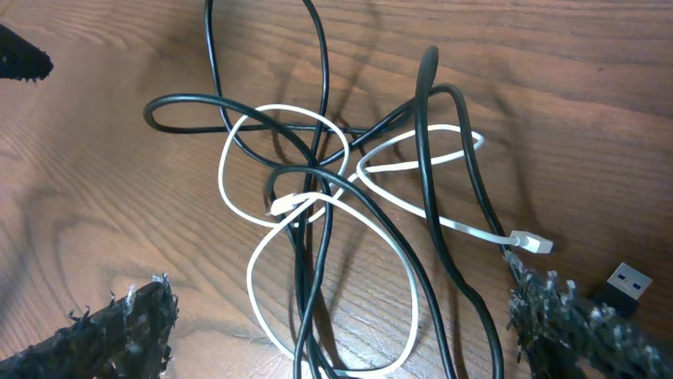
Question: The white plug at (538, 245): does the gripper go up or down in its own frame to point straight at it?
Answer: down

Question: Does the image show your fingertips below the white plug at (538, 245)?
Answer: yes

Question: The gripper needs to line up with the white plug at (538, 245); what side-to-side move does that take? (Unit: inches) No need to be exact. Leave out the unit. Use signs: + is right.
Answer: +4

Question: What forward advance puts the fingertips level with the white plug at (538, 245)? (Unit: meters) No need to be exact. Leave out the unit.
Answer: 0.07

